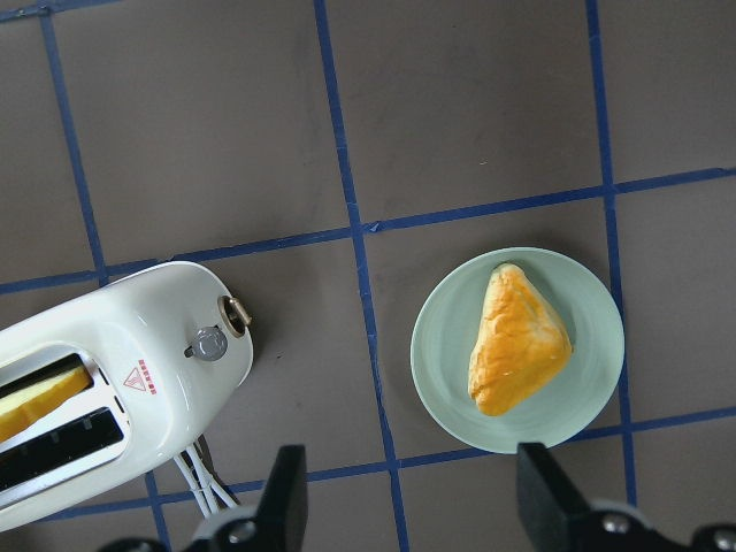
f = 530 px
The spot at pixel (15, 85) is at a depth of 47.6 centimetres.
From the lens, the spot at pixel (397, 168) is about 49.3 centimetres away.
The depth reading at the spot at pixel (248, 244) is 50.3 centimetres.
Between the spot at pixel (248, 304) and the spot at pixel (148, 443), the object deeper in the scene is the spot at pixel (248, 304).
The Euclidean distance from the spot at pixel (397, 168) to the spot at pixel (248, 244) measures 15.7 centimetres.
